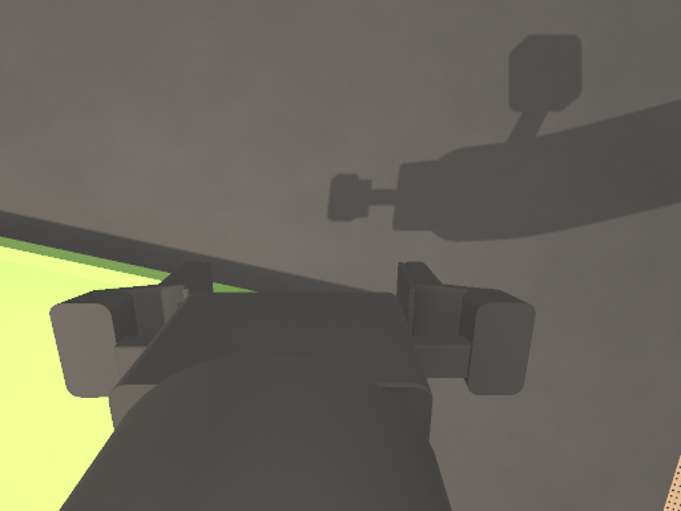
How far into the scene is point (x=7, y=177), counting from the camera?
about 29.1 centimeters
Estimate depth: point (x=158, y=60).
about 29.3 centimeters
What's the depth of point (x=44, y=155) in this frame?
about 29.1 centimeters
